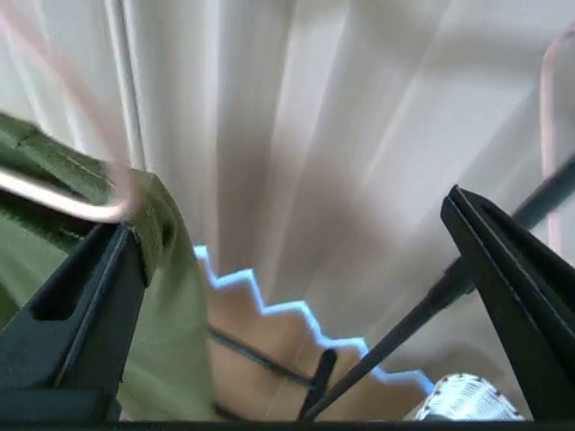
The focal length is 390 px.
Work out which of the surface at (221, 302) and the surface at (250, 175) is closer to the camera. Answer in a sentence.
=> That's the surface at (250, 175).
Work out which of the surface at (206, 99) and the surface at (455, 78) is closer to the camera. Answer in a sentence.
=> That's the surface at (455, 78).
Work out which of the surface at (309, 372) and the surface at (235, 31) is closer to the camera. Answer in a sentence.
=> That's the surface at (235, 31).
Say the depth of the surface at (368, 322). Report lengths in millimeters. Roughly is fine. Tell me briefly.
=> Approximately 1032 mm.
Find the distance between the surface at (235, 31) and the surface at (206, 99). Report lengths in millimeters. Roughly is fine. Tell me briefly.
=> roughly 187 mm
Compute the norm of the vector from the surface at (455, 78) to the surface at (250, 175). Report lengths in millimeters. Roughly is fine. Tell me briefly.
=> Roughly 410 mm in a straight line.
